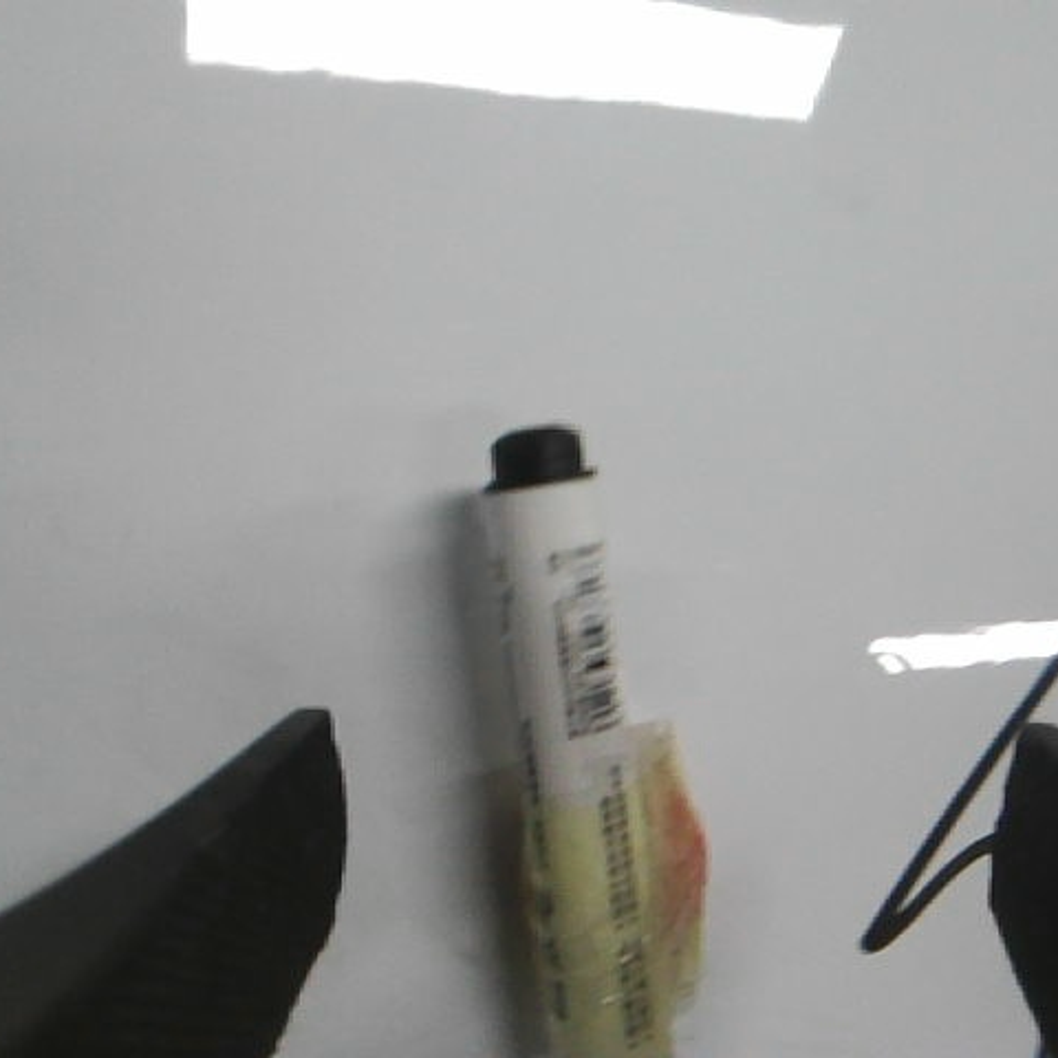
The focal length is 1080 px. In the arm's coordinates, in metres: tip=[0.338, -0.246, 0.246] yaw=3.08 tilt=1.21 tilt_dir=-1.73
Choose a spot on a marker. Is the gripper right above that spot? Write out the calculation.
Marker: at (578, 730)
Going straight down, the gripper lands at: (551, 1010)
Error right in the picture ≈ -0.006 m (as if seen from straight overhead; perspective puts the point's pixel right of the landing spot)
Error up in the picture ≈ 0.025 m
Picture right, in the arm's axes = (cos(yaw), sin(yaw)) = (cos(3.08), sin(3.08)) = (-0.998, 0.062)
Picture up, in the arm's axes = (-sin(yaw), cos(yaw)) = (-0.062, -0.998)
Move = error right × picture right + error up × picture up = -0.006 × (-0.998, 0.062) + 0.025 × (-0.062, -0.998) = (0.004, -0.025) m
Target = tip + move = (0.338, -0.246) + (0.004, -0.025) = (0.342, -0.271) m
Distance to move = √(0.004² + (-0.025)²) = 0.025 m
Lined up (within 0.02 m)? 0.025 ≥ 0.02, so no
